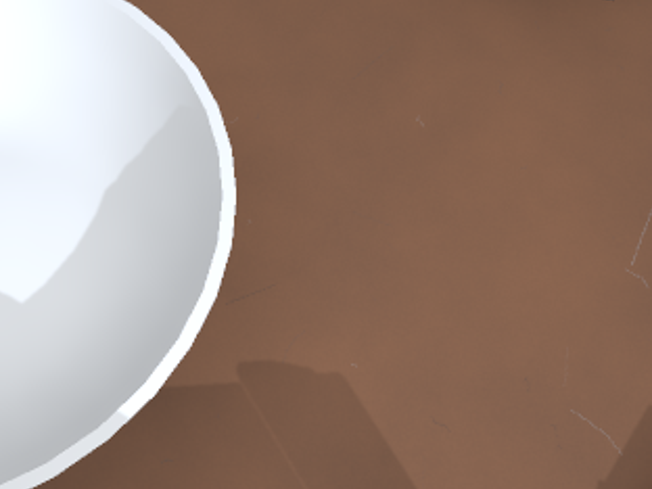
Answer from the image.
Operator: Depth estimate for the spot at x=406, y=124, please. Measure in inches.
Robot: About 7.0 inches
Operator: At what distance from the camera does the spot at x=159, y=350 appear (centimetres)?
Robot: About 11.6 centimetres
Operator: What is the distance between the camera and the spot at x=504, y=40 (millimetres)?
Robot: About 196 millimetres
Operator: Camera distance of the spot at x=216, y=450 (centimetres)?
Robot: About 13.1 centimetres
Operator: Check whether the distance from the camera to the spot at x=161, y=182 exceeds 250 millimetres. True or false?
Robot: False
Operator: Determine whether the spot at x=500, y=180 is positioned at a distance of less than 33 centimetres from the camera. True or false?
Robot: True
